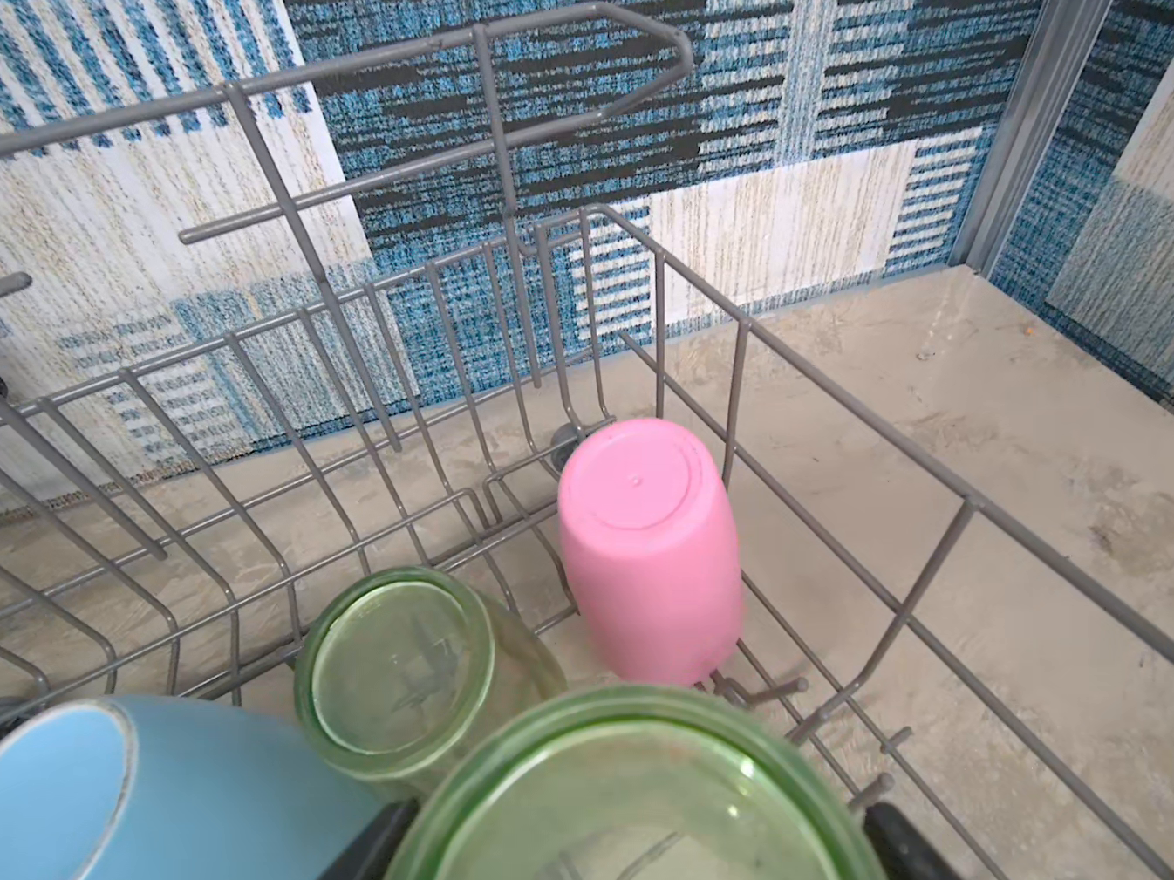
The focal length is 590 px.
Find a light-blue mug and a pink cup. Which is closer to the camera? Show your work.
Light-blue mug: pixel (126, 844), depth: about 14.6 cm
Pink cup: pixel (649, 539), depth: about 19.8 cm
Compare the depths: 14.6 < 19.8
Answer: light-blue mug
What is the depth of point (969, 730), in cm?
30.4
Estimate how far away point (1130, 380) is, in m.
0.517
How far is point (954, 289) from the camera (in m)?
0.553
